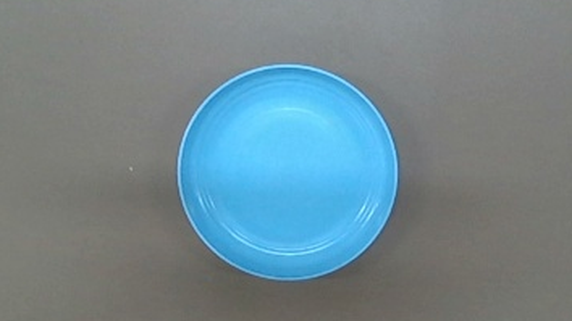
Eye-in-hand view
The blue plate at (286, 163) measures 19.6 cm across.
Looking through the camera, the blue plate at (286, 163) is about 57.8 cm away.
